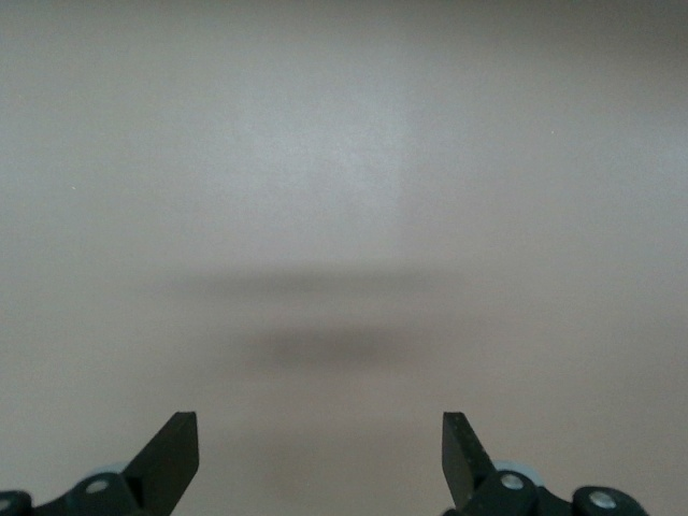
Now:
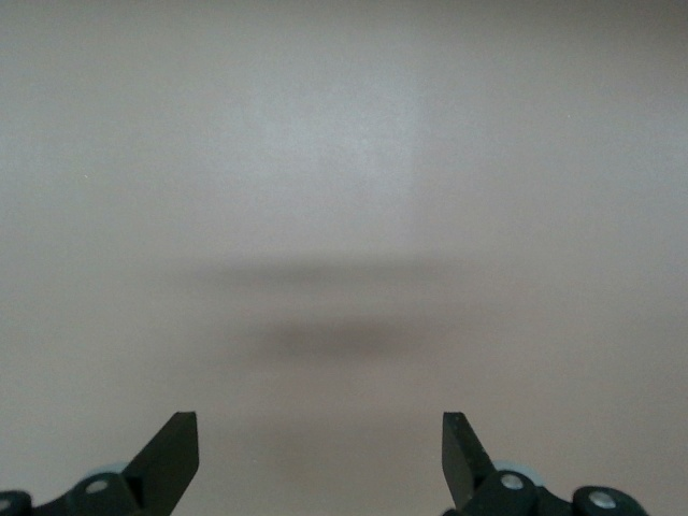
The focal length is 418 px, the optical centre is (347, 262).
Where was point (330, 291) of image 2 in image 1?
[318, 304]
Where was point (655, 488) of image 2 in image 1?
[640, 498]
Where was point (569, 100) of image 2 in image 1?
[552, 117]
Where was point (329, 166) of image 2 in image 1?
[318, 179]
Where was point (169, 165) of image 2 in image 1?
[158, 177]
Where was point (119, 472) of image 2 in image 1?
on the gripper
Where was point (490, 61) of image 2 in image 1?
[476, 79]
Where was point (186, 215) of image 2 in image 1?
[175, 227]
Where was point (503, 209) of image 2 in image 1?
[489, 222]
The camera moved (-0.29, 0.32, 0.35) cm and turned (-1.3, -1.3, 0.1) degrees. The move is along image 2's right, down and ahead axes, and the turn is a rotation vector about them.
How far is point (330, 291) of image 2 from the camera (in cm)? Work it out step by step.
In image 1: (318, 304)
Lens distortion: small
With the camera's turn undone = (318, 304) rotated by (1.3, 1.3, -0.1) degrees = (328, 294)
Shift in y = 294 - 291 = 3 px, too small to triangulate
Estimated depth: about 51.1 cm
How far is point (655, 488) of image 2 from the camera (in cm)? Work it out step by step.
In image 1: (640, 498)
Lens distortion: small
With the camera's turn undone = (640, 498) rotated by (1.3, 1.3, -0.1) degrees = (651, 489)
Shift in x = 651 - 655 = -4 px, too small to triangulate
Estimated depth: about 56.5 cm
